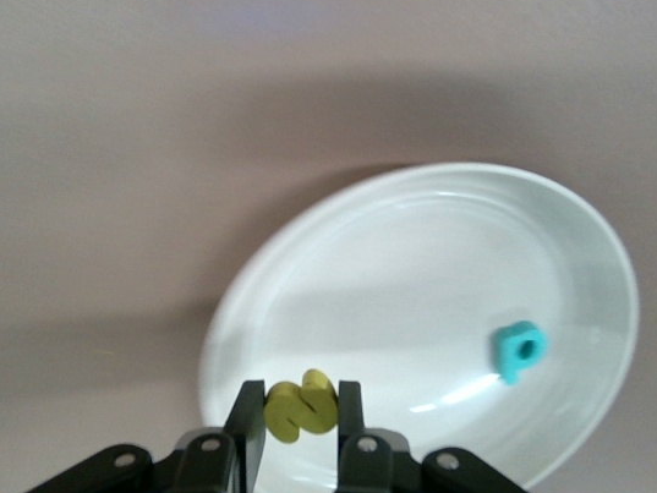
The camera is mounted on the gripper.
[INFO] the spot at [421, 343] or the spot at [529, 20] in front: the spot at [529, 20]
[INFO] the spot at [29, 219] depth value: 18 cm
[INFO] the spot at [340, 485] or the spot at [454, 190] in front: the spot at [340, 485]
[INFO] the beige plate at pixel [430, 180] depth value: 19 cm
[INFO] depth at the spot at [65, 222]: 18 cm
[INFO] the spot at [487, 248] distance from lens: 21 cm
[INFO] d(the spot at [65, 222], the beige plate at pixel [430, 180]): 14 cm
